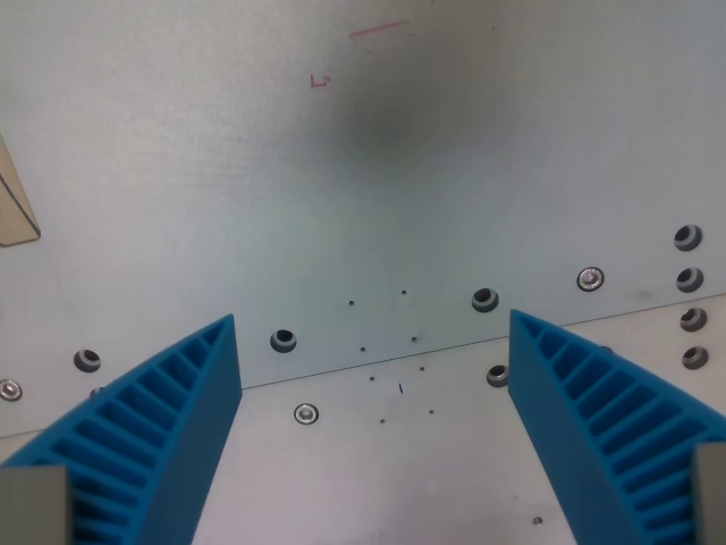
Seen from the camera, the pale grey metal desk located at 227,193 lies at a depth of 0.325 metres.
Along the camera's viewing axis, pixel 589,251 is 0.340 metres out.
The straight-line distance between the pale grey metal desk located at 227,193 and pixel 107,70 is 0.073 metres.
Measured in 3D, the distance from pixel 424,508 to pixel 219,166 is 0.230 metres.
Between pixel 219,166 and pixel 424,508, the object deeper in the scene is pixel 424,508.
